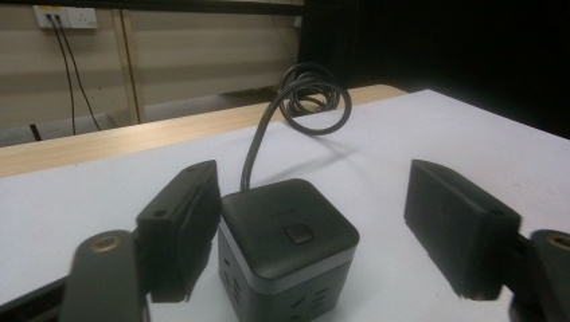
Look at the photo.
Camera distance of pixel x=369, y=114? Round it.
about 0.43 meters
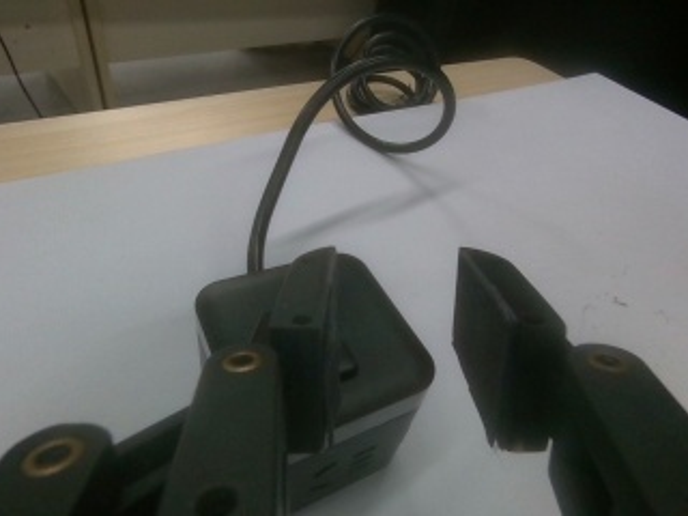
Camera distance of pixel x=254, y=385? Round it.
about 0.07 meters
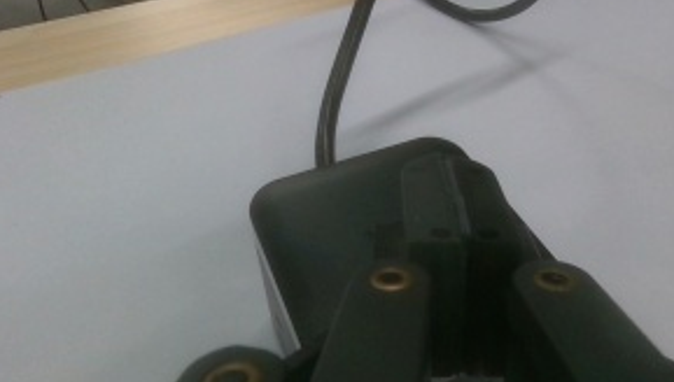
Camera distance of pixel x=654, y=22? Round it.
about 0.29 meters
